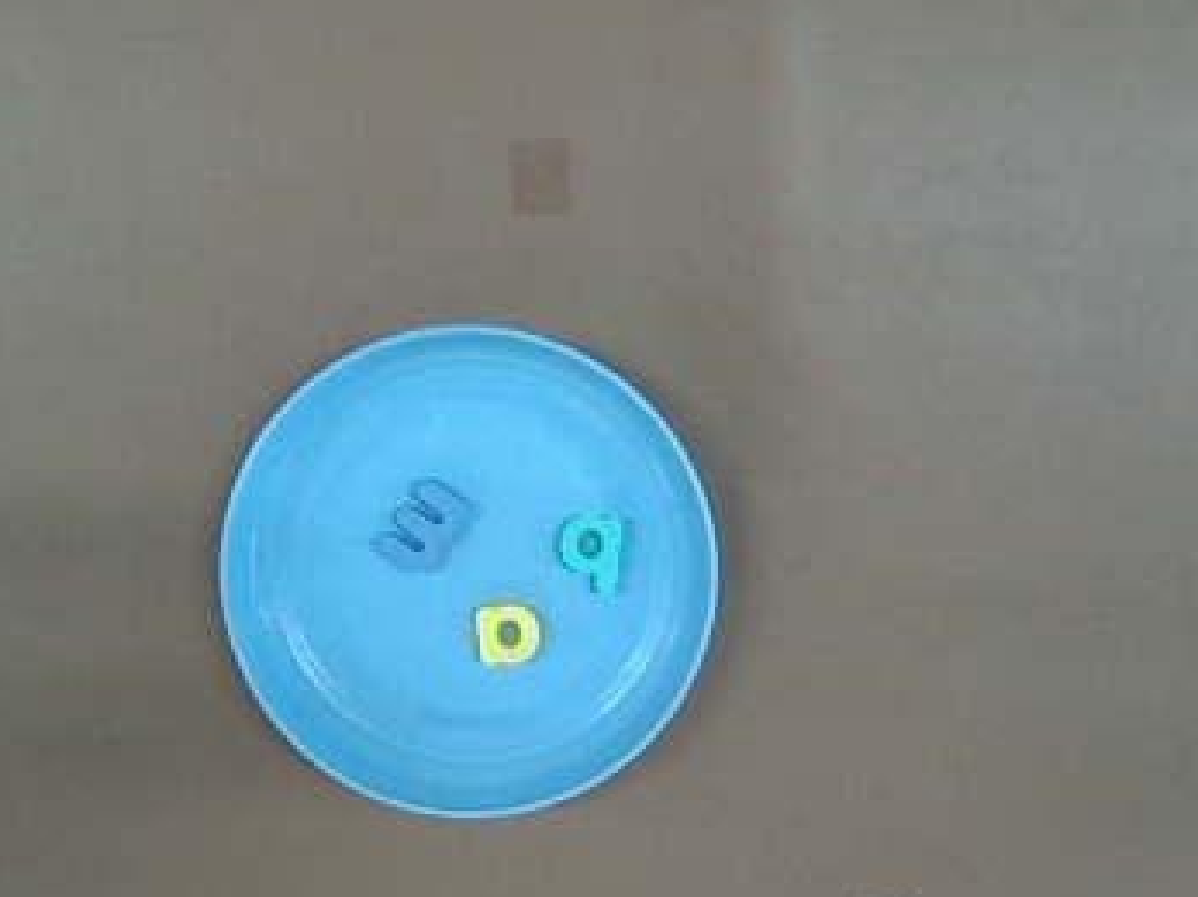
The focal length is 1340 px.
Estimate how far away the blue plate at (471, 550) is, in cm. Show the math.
True size ≈ 19.8 cm
Edge pixels: (222, 570), (716, 570)
Size in pixels = 716 − 222 = 494 px
Distance = focal length × true size / size in pixels = 1340 × 19.8 / 494 = 53.7 cm
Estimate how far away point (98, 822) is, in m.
0.566
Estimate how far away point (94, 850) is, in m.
0.567
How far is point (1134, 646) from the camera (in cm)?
55.3
